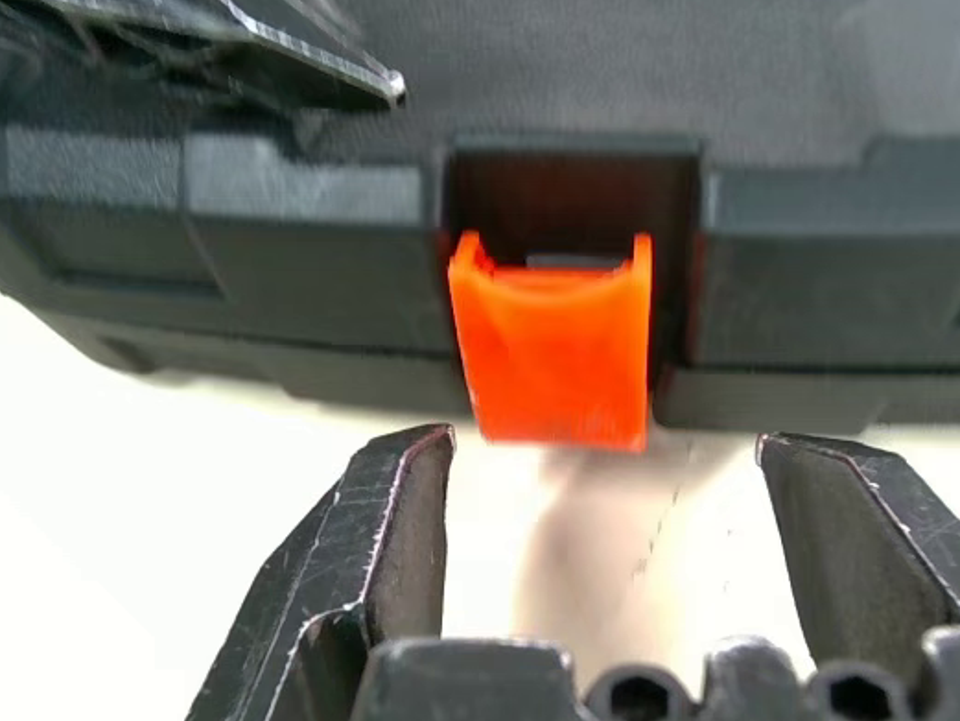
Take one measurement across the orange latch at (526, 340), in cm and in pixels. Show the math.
Physical size ≈ 2.6 cm
Opposite edges: (458, 339), (650, 343)
Size in pixels = √((650 - 458)² + (343 - 339)²) = 192 px
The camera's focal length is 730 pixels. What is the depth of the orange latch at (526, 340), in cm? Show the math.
Depth = focal length · physical size / size in pixels = 730 · 2.6 / 192 = 9.9 cm
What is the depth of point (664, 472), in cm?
13.8
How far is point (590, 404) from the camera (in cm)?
10.6
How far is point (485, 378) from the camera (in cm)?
10.3
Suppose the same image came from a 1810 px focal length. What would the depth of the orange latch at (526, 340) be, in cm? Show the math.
Depth = focal length · physical size / size in pixels = 1810 · 2.6 / 192 = 24.5 cm
